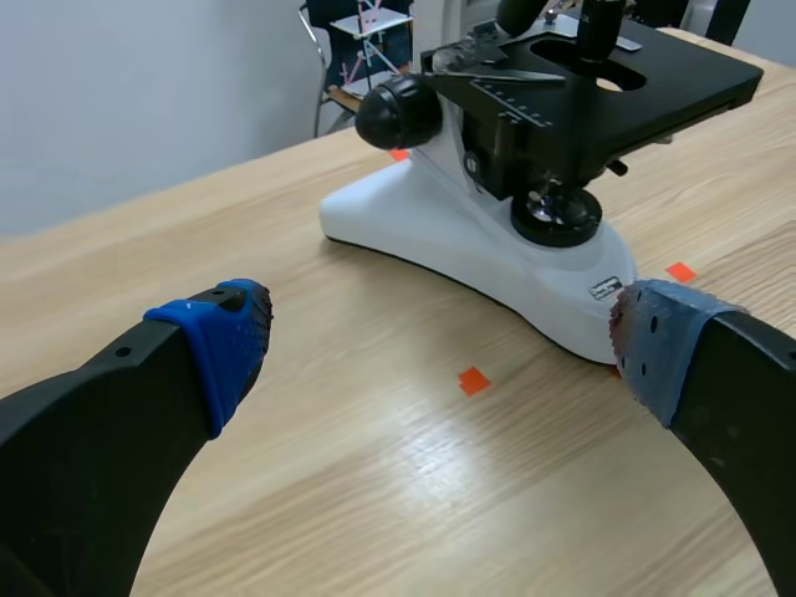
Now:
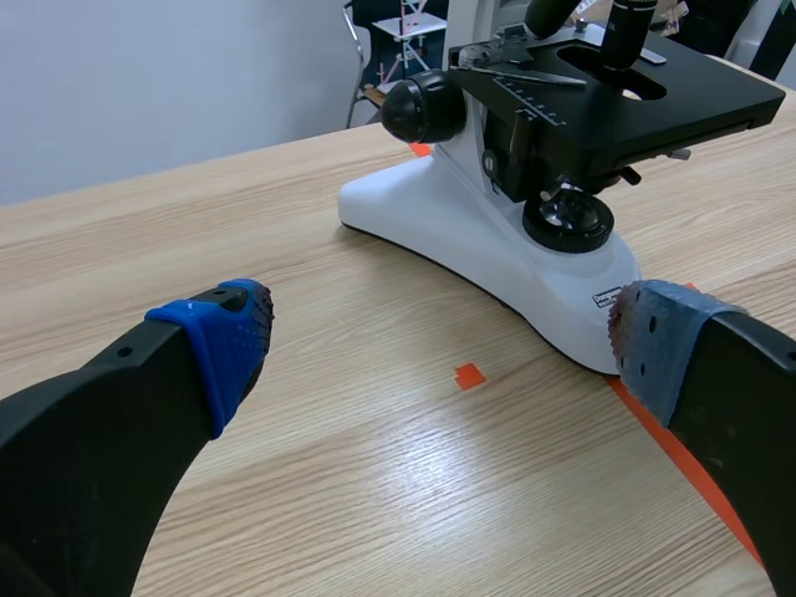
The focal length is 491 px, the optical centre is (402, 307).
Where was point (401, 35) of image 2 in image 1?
[360, 33]
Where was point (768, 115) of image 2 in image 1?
[747, 93]
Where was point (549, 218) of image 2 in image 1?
[537, 214]
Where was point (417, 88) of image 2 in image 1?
[390, 95]
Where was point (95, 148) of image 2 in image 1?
[60, 177]
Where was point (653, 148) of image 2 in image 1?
[641, 140]
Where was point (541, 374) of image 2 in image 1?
[545, 371]
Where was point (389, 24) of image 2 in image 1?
[348, 23]
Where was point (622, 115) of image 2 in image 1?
[606, 109]
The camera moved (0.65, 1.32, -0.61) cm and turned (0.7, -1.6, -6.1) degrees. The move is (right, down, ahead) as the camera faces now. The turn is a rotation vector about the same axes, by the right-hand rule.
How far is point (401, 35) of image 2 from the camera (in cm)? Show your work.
Match in image 1: (360, 33)
Lens distortion: small
Corrected for the turn = (360, 33) rotated by (-0.7, 1.6, 6.1) degrees = (403, 39)
Disparity in y = 39 − 35 = 4 px, too small to triangulate
Depth ≈ 120.9 cm
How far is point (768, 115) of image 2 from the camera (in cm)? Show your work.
Match in image 1: (747, 93)
Lens distortion: small
Corrected for the turn = (747, 93) rotated by (-0.7, 1.6, 6.1) degrees = (787, 135)
Disparity in y = 135 − 115 = 20 px
Pixels from centre = 135 − 307 = -172 px
Depth = (focal length × move down − pixels from centre × move ahead) ÷ disparity = (491 × 1.32 − (-172) × (-0.61)) ÷ 20 = (648.12 − 104.92) ÷ 20 = 543.2 ÷ 20 = 27.2 cm
